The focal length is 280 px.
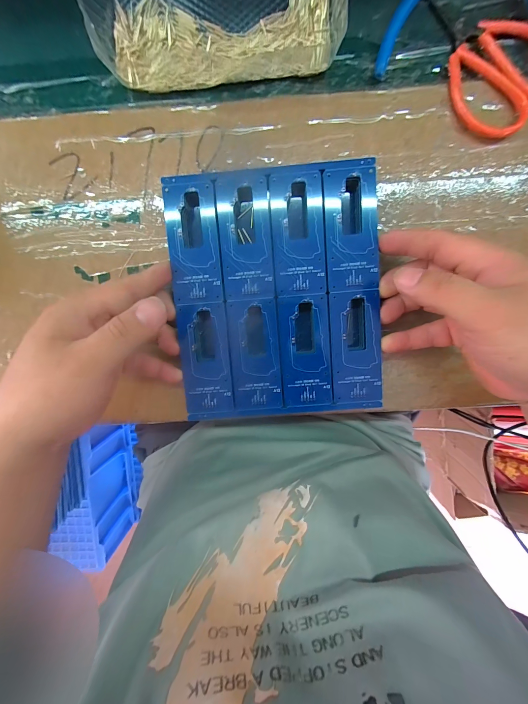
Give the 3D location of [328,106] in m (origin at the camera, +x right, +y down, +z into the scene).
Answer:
(0.051, -0.194, 0.224)

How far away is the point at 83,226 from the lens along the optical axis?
0.783 ft

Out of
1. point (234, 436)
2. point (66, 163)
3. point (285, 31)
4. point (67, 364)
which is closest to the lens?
point (67, 364)

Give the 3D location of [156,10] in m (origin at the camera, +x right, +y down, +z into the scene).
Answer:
(-0.079, -0.251, 0.209)

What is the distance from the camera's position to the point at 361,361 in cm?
23.2

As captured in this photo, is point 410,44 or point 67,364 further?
point 410,44

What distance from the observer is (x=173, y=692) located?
157 mm

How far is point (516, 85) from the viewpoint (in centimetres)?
20.9

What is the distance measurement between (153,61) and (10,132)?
5.14 inches

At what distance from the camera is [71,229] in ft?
0.787

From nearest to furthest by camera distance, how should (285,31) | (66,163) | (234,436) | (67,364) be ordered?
(67,364) < (285,31) < (66,163) < (234,436)

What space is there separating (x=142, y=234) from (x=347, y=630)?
33.1 centimetres

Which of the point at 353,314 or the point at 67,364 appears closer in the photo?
the point at 67,364

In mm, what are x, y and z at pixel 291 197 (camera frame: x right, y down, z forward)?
(21, -118, 217)

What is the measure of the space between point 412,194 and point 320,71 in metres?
0.117

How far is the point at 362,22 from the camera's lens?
217 millimetres

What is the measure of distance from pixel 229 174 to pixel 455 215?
184mm

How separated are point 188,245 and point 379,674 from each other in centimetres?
30.6

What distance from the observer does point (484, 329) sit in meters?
0.155

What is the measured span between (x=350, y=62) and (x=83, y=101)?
8.42 inches

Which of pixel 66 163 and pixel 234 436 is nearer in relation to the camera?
pixel 66 163

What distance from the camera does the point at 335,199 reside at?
0.710 ft

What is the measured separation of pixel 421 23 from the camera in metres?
0.217
